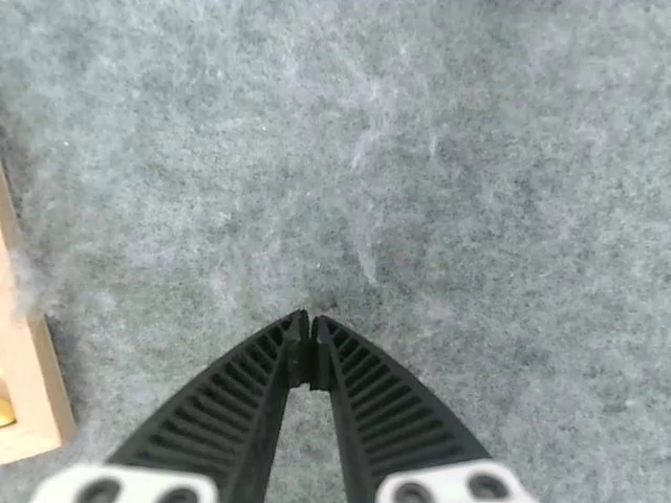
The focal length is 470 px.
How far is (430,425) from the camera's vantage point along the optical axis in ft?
0.294

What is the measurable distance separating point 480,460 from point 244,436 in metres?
0.042

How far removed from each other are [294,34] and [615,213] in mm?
120

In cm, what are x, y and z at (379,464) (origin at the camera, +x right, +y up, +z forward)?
(0.8, -3.7, 8.1)

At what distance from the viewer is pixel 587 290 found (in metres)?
0.157

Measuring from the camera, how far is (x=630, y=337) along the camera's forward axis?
0.158 m

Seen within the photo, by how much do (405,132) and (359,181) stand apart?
0.071 feet

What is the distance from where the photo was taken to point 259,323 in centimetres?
14.7

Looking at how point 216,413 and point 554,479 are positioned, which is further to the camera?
point 554,479

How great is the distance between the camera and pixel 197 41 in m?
0.146

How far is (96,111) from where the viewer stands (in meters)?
0.143

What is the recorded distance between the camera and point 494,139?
154 mm

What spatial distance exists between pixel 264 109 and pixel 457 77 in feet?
0.205

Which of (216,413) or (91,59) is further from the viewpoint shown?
(91,59)

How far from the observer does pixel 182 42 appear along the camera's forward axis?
0.146 meters

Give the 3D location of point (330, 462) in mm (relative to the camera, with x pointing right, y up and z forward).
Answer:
(0, -67, 147)
